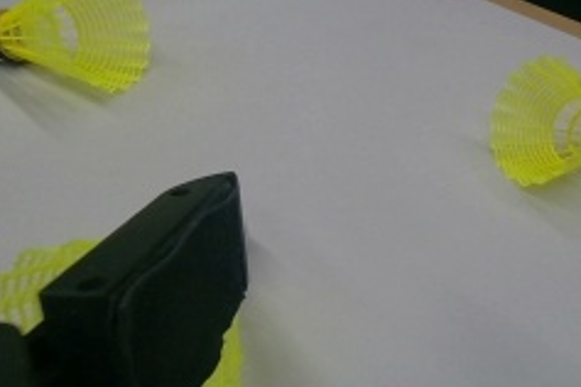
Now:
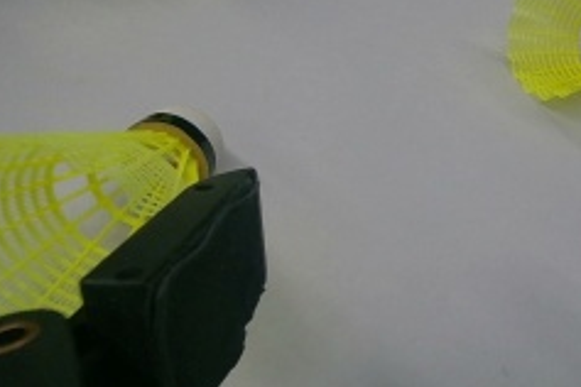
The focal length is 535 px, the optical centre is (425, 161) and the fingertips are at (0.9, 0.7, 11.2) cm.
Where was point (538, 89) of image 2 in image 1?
[518, 175]
